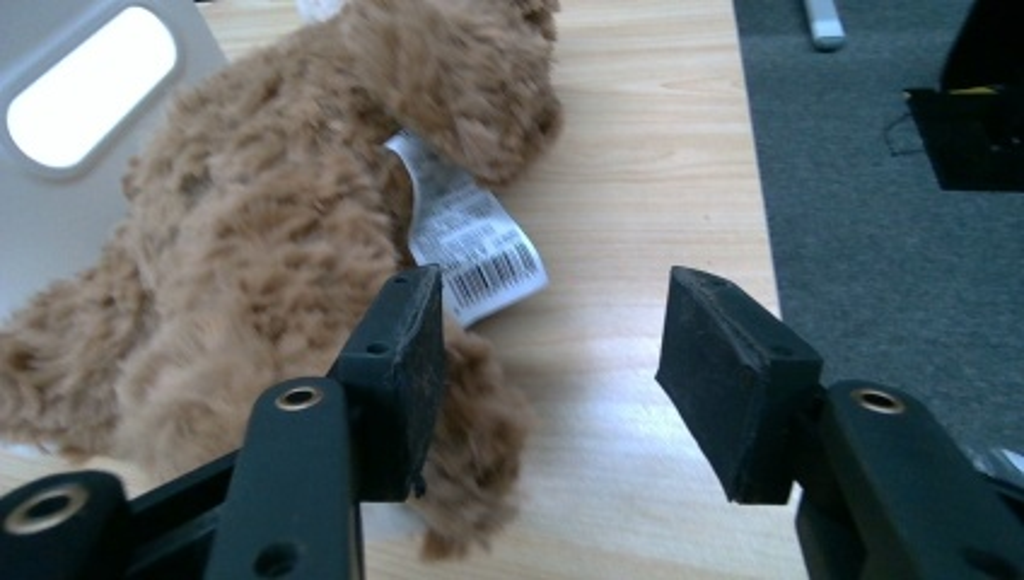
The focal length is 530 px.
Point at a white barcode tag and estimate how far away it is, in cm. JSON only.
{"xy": [467, 235], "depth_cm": 16.9}
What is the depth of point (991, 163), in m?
1.005
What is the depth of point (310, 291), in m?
0.126
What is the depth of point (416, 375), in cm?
7.9
